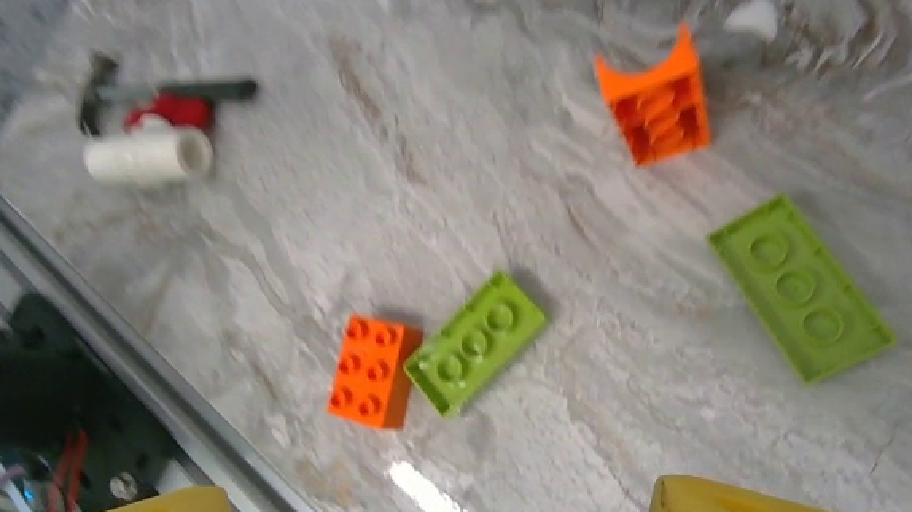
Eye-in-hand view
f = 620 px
Query: Looking at a see-through print of this image from the printed side, is the oblong green brick near (475, 342) to the left or right of the overturned orange brick near (654, 108)?
Result: left
Query: To make the oblong green brick near (475, 342)'s bounding box enclose the white cylinder near (148, 156) as well, do you extend it on the right or left side?
Result: left
Query: If a robot told to pick up whichever of the small orange brick near (370, 369) or the overturned orange brick near (654, 108) is on the left grabbed the wrong one, which did it grab?
Result: the overturned orange brick
Query: Reading the image line by line, starting at the top like a page of text, which of the white cylinder near (148, 156) or the small orange brick near (370, 369) comes earlier?
Result: the white cylinder
Query: For the small orange brick near (370, 369) to have a smaller x coordinate than the white cylinder near (148, 156), which way must the x-axis increase across the image: right or left?
Result: left
Query: Sweeping your eyes across from the left edge, would the flat green plate near (801, 290) be seen before or after the midpoint?
Result: after
